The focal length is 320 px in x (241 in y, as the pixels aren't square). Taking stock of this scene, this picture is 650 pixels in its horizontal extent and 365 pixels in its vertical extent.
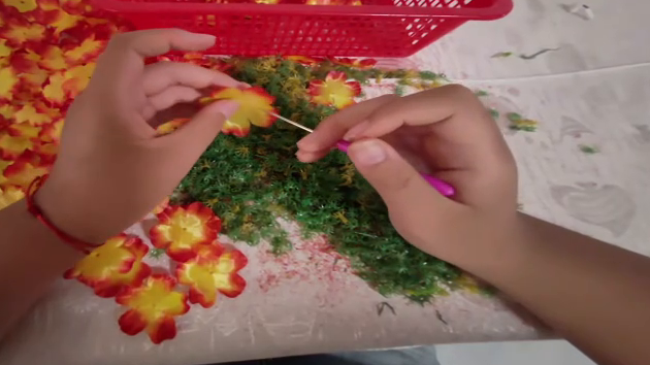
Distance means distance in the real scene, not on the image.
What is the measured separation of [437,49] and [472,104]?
0.950ft

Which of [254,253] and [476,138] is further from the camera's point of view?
[254,253]

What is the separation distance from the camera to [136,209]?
163 mm

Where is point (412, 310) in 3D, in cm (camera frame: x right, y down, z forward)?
(5.5, 11.5, 27.9)

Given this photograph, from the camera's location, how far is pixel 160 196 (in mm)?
171

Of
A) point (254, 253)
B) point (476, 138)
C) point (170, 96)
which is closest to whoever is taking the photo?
point (476, 138)

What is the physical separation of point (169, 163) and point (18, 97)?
0.686ft

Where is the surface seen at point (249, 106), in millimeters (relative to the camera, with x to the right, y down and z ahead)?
(-47, -65, 200)

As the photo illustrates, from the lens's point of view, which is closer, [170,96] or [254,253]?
[170,96]

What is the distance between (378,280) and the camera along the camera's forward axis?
27.8cm

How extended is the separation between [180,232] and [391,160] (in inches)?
6.56

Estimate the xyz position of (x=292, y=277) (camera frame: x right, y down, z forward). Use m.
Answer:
(-0.026, 0.090, 0.261)

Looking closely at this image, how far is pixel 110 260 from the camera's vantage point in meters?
0.22

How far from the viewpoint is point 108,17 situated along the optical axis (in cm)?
23.9

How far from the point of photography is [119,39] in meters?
0.13

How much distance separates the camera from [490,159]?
17.0cm

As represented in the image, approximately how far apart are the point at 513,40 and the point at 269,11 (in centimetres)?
31.7

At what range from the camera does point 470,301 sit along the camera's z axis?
295 millimetres

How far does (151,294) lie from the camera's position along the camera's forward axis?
0.735 feet

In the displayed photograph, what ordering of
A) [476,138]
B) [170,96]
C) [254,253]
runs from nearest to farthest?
[476,138]
[170,96]
[254,253]

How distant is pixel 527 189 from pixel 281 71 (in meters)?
0.26

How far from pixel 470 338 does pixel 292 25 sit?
37.0 cm
